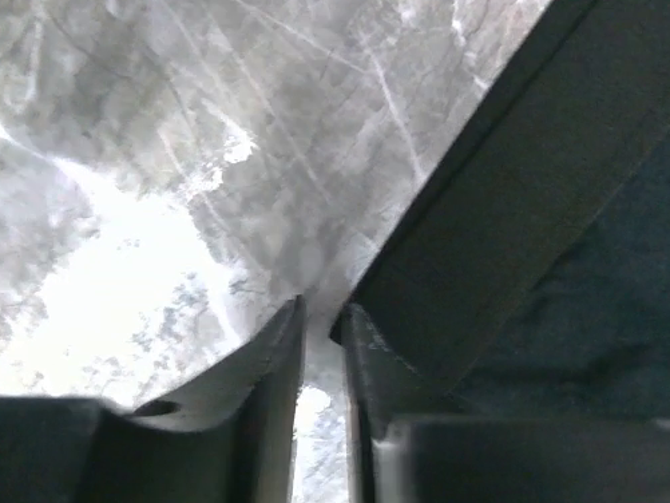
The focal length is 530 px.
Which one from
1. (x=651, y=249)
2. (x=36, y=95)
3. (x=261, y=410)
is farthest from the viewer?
(x=651, y=249)

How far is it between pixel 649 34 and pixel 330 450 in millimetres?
154

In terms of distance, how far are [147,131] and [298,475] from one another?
0.114 m

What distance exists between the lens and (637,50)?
0.142 meters

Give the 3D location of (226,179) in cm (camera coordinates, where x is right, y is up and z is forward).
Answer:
(-3.0, 2.0, 14.5)

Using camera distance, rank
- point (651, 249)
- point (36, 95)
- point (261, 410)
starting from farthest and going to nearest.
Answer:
point (651, 249) > point (36, 95) > point (261, 410)

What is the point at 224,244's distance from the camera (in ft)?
0.488

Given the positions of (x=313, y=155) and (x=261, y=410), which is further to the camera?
(x=313, y=155)

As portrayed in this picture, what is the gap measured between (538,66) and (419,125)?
0.037 meters

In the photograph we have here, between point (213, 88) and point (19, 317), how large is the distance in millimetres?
85

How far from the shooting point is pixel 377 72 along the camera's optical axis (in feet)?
0.463

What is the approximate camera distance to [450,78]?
0.143 meters

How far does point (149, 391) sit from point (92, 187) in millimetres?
62

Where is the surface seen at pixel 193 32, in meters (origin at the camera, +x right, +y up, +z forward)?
(-0.037, 0.056, 0.135)

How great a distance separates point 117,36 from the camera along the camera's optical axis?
13.4cm

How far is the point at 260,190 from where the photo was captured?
0.479 ft

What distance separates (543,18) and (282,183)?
0.277 feet

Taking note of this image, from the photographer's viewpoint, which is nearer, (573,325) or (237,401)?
(237,401)

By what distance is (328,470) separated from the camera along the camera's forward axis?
16.9cm

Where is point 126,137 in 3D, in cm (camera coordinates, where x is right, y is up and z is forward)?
(-5.6, 3.0, 14.0)

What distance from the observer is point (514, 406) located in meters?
0.163

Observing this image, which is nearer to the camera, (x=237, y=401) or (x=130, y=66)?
(x=237, y=401)

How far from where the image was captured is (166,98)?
0.138m
